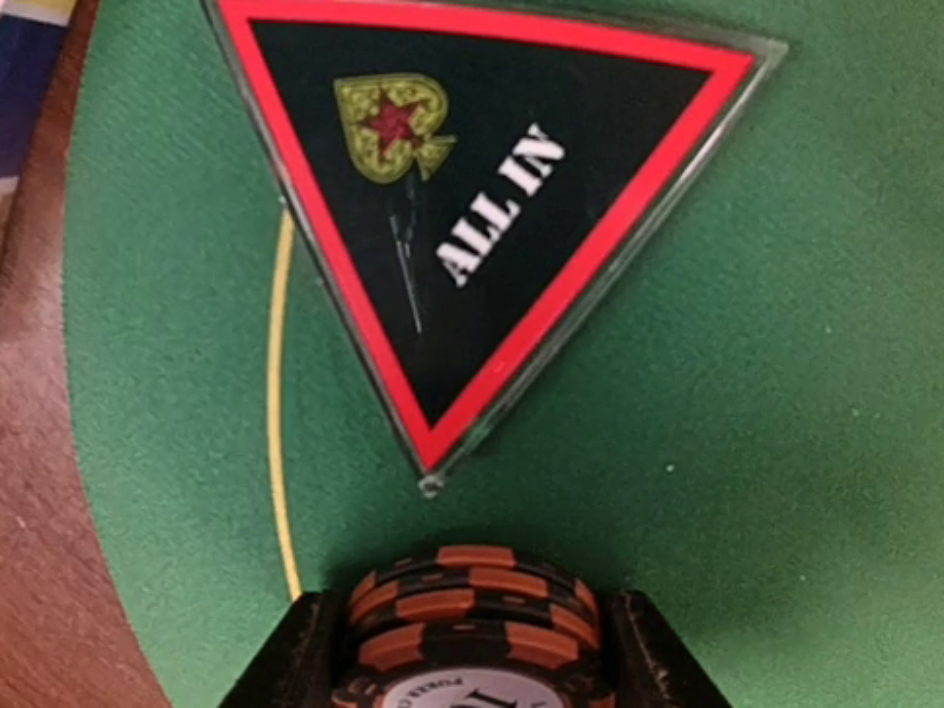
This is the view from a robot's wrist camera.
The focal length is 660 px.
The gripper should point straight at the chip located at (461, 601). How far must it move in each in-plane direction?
0.1 inches left, 0.7 inches up
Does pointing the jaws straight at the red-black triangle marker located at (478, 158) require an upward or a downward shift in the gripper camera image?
Up
